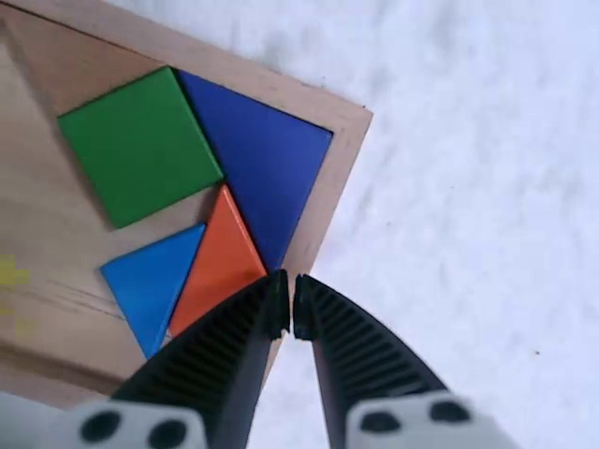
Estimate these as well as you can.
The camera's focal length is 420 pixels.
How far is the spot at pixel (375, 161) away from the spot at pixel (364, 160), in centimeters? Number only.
0.4
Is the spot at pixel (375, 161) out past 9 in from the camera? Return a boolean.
false
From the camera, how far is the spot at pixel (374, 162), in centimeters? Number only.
13.6
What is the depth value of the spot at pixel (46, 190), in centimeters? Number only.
12.8
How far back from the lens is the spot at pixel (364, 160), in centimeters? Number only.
13.5
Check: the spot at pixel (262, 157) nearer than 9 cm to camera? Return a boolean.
false
